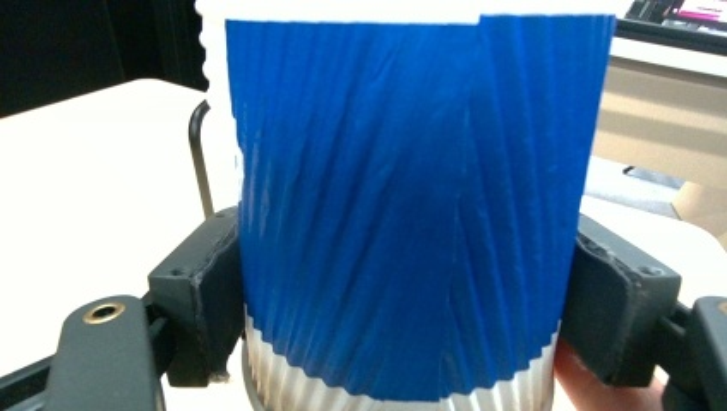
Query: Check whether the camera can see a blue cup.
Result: Yes.
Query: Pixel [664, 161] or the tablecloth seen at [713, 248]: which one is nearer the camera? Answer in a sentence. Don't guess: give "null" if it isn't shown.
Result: null
